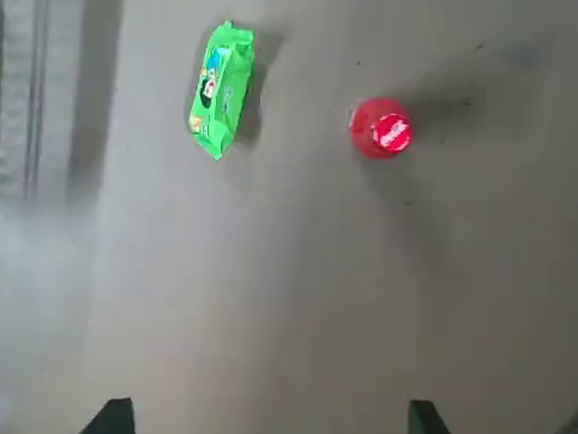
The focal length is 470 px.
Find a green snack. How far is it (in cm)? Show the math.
Position in the image: (224, 74)
Edges: (206, 150), (236, 29)
Apparent span = sqrt((236 - 206)^2 + (150 - 29)^2) = 125 px
Physical span: about 12.0 cm
Distance from the camera = focal length * physical span / apparent span = 470 * 12.0 / 125 = 45.1 cm
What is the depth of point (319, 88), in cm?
48.6
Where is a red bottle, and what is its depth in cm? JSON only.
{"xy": [379, 122], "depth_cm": 31.7}
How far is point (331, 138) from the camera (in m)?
0.498
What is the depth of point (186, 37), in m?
0.482
